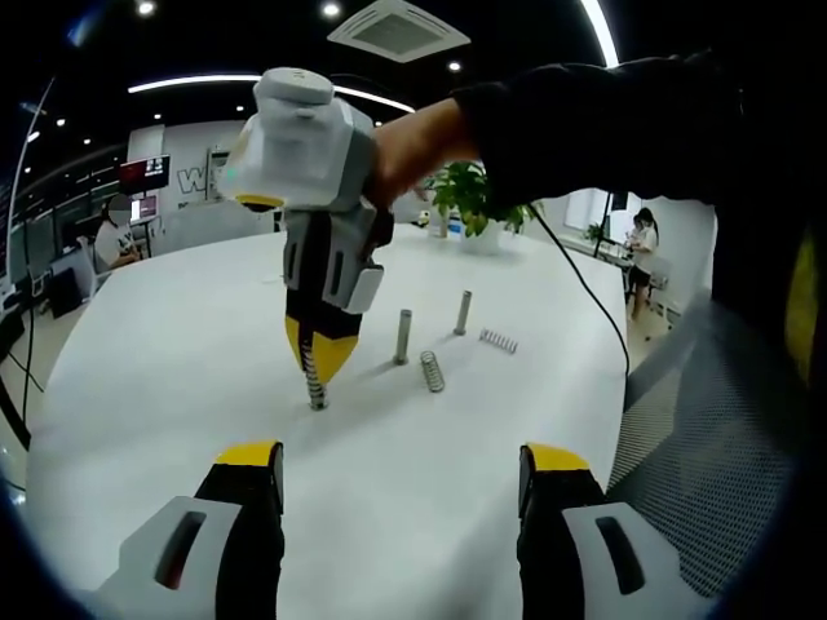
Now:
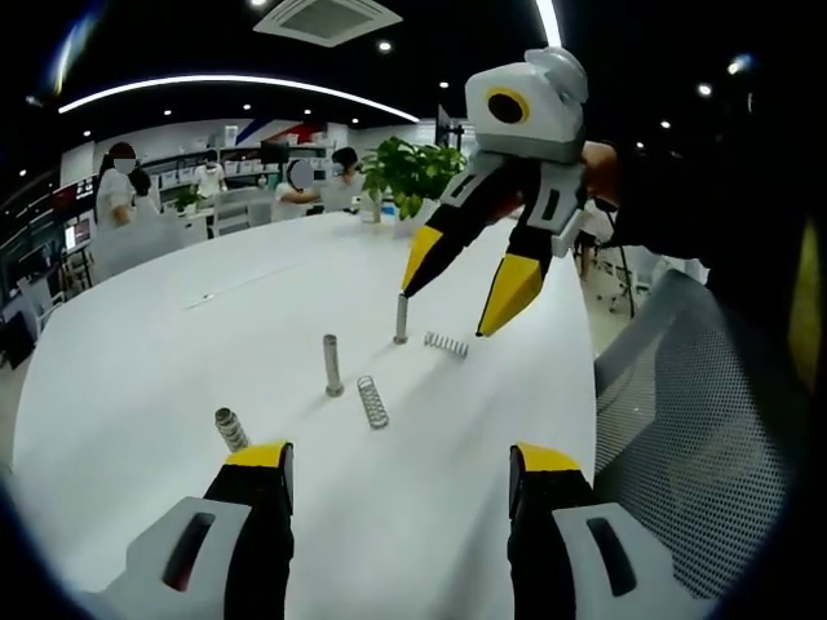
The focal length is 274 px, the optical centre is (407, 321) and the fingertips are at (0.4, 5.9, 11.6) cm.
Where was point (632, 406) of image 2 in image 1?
[657, 417]
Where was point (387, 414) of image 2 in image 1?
[445, 383]
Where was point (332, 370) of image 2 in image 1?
[403, 340]
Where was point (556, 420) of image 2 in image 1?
[584, 419]
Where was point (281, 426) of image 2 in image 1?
[351, 384]
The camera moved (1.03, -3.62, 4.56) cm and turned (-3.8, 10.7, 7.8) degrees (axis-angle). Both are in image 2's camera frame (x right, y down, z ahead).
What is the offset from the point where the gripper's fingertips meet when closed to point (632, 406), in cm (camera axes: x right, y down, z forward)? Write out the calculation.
Match in image 1: (657, 417)
Lens distortion: too large to triangulate
Estimated depth ≈ 20.6 cm
Right of the camera ≈ 24.0 cm
Down from the camera ≈ 9.1 cm
From the fingertips = (right, down, depth) - fingertips = (24.0, 9.1, 20.6) - (0.4, 5.9, 11.6) = (23.6, 3.2, 9.0) cm
If I closed now, would that point be between the fingertips? no
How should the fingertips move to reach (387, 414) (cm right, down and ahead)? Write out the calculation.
Match in image 1: (445, 383)
Lens distortion: small
With the camera's turn undone = (445, 383) rotated by (3.8, -10.7, -7.8) degrees = (400, 361)
Disparity in y = 361 - 414 = -53 px
Pixels from centre = 361 - 321 = 40 px
Depth = (focal length × move down - pixels from centre × move ahead) / disparity = (274 × (-3.62) - 40 × 4.56) / (-53) = (-991.88 - 182.4) / (-53) = -1174.28 / (-53) = 22.2 cm
Right of the camera ≈ -1.6 cm
Down from the camera ≈ 7.9 cm
From the fingertips = (right, down, depth) - fingertips = (-1.6, 7.9, 22.2) - (0.4, 5.9, 11.6) = (-2.0, 2.0, 10.6) cm
If I closed now, would that point be between the fingertips? no
